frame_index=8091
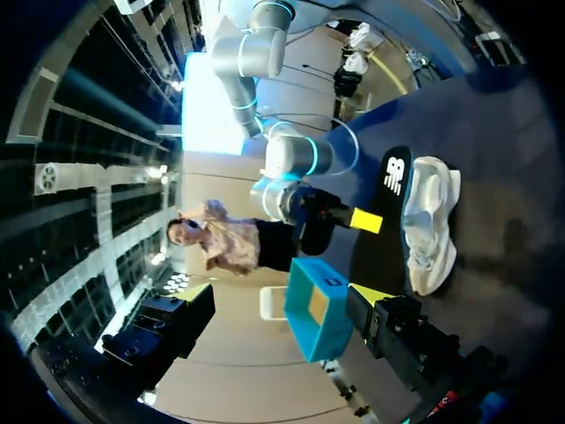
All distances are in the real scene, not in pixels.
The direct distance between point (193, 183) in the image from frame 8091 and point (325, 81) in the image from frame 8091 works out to 2.23m.
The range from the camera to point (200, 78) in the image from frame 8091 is 1.19m.
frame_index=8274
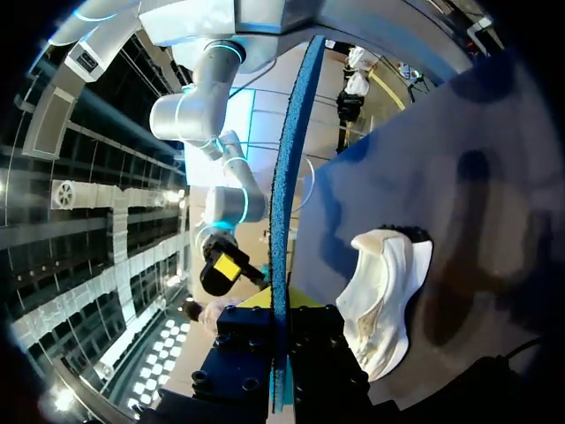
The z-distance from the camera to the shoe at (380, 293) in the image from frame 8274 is 0.21m.
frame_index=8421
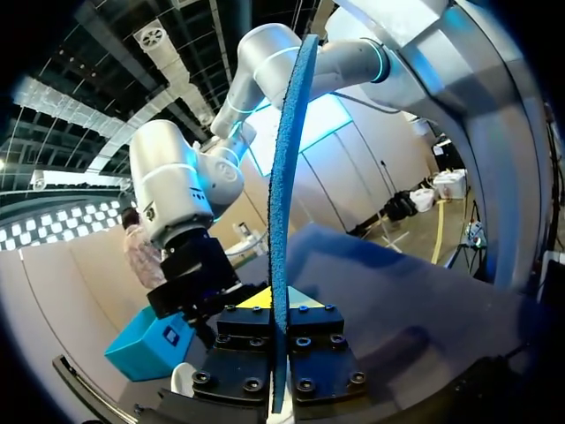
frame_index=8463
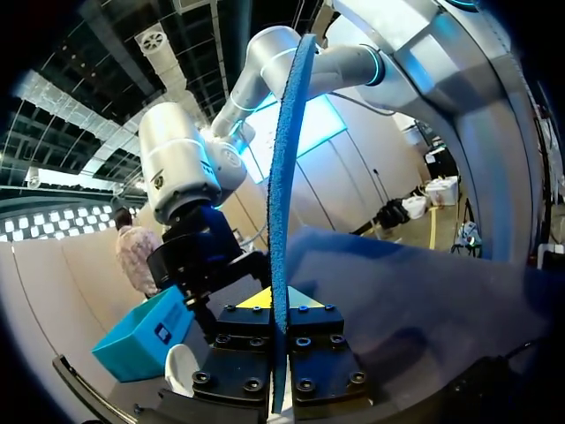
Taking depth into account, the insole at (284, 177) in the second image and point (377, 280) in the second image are 0.24m apart.
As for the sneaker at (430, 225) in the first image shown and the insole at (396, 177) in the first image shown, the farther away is the insole.
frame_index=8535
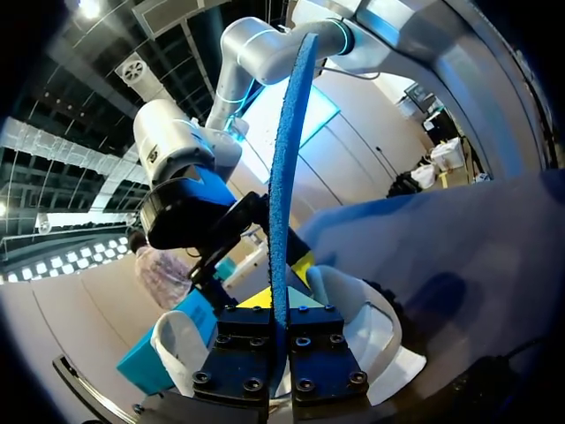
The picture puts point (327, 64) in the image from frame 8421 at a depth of 0.24m.
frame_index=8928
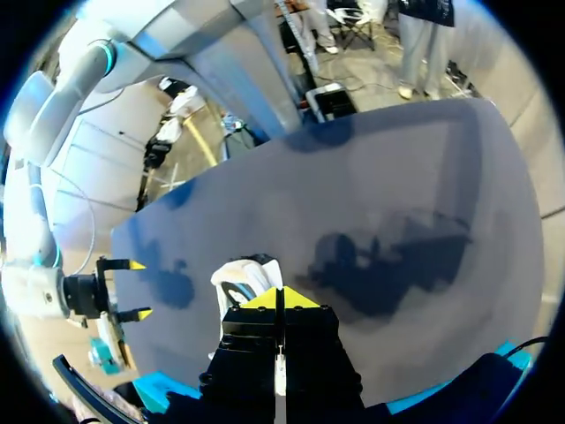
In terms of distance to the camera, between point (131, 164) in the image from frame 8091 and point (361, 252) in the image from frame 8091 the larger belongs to point (131, 164) in the image from frame 8091.
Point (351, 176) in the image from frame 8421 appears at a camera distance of 2.11m.
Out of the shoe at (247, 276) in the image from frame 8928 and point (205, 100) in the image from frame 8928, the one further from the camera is point (205, 100) in the image from frame 8928.
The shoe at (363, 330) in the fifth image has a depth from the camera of 0.08m.
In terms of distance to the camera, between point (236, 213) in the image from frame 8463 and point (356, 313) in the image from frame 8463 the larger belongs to point (236, 213) in the image from frame 8463.
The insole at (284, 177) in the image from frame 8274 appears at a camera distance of 0.07m.
